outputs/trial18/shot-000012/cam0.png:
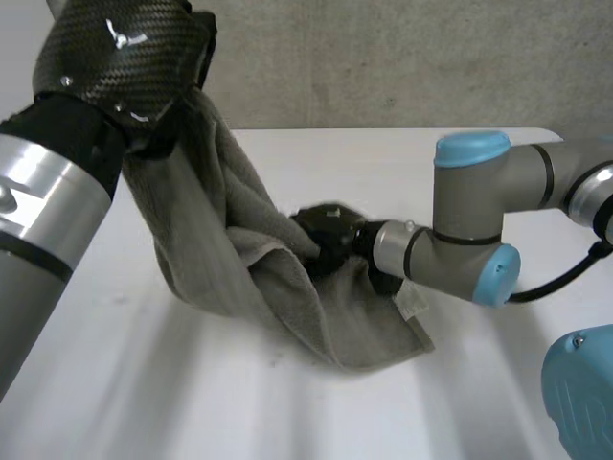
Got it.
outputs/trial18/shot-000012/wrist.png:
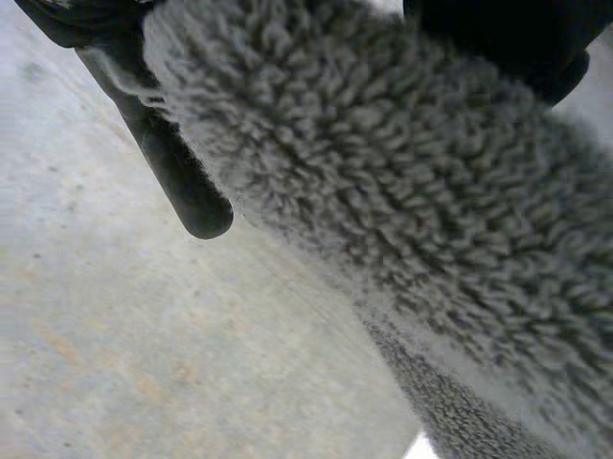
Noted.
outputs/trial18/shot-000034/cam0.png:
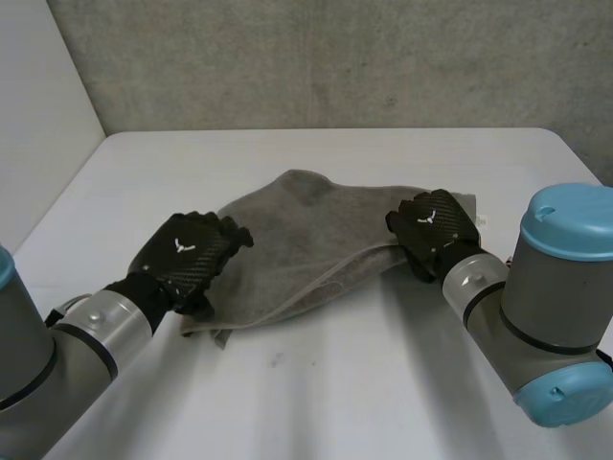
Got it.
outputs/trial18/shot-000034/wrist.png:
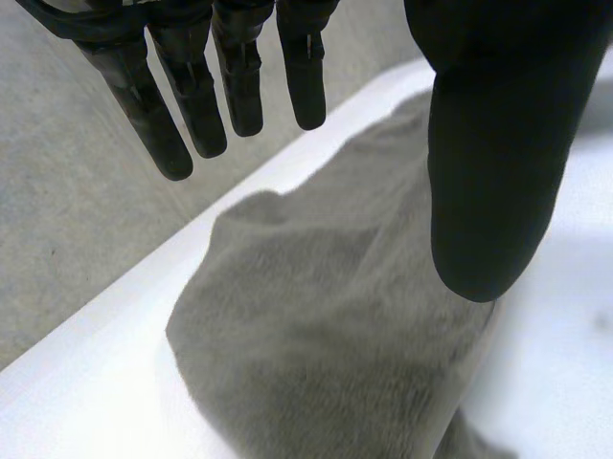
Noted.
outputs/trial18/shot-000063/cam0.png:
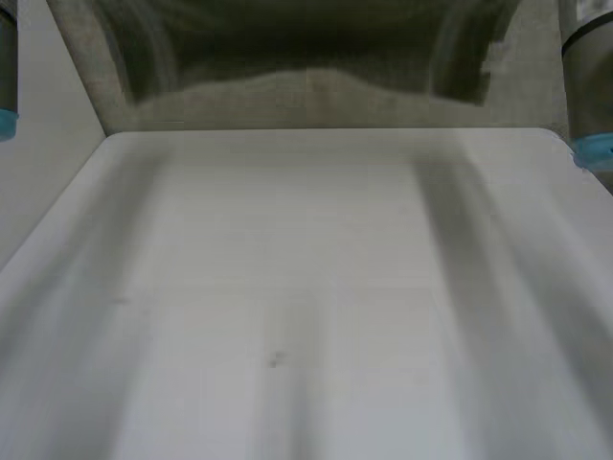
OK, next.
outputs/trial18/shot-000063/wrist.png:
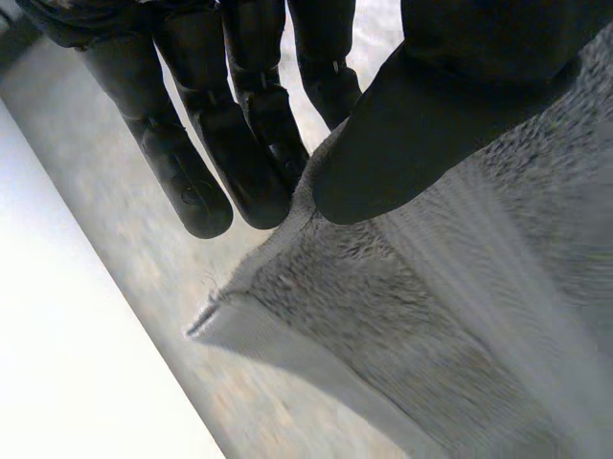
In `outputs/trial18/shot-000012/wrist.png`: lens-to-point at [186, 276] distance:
705 mm.
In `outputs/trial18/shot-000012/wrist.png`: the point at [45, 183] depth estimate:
702 mm.
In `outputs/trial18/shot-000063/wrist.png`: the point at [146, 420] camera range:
571 mm.
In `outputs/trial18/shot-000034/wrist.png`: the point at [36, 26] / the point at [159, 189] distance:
299 mm.
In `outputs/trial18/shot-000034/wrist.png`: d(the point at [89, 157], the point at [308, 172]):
365 mm.
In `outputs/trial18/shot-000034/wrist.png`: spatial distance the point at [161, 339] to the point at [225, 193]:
418 mm.
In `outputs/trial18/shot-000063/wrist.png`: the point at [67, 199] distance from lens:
751 mm.
